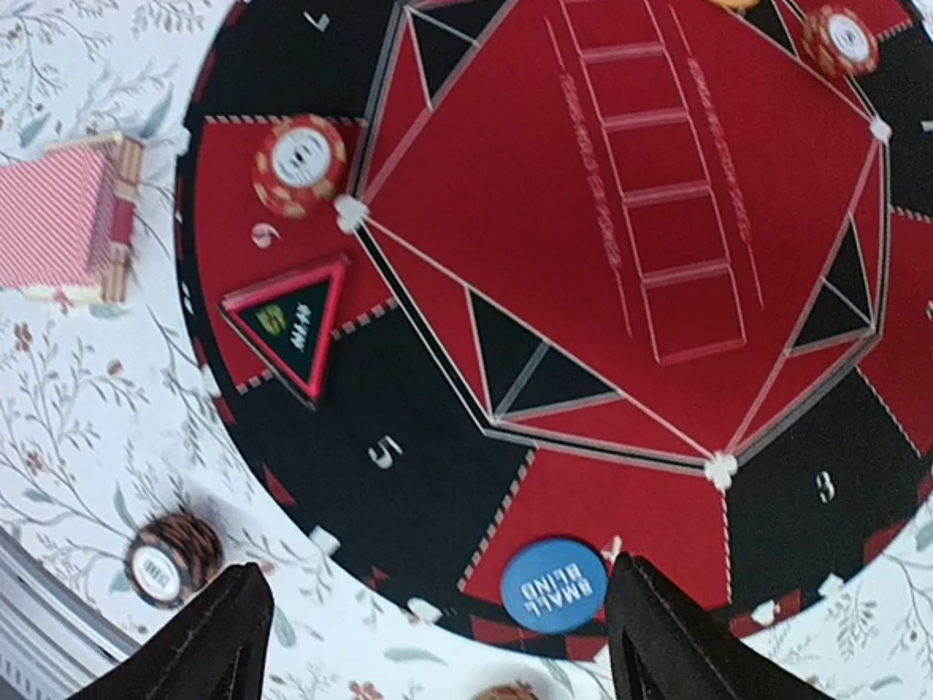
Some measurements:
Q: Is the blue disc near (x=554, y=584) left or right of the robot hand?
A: right
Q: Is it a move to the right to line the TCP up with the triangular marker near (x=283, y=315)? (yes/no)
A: no
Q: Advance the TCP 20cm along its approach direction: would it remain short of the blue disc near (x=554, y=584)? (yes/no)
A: no
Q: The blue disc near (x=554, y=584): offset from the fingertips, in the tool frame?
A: 5.6cm to the right / 11.7cm down / 8.5cm forward
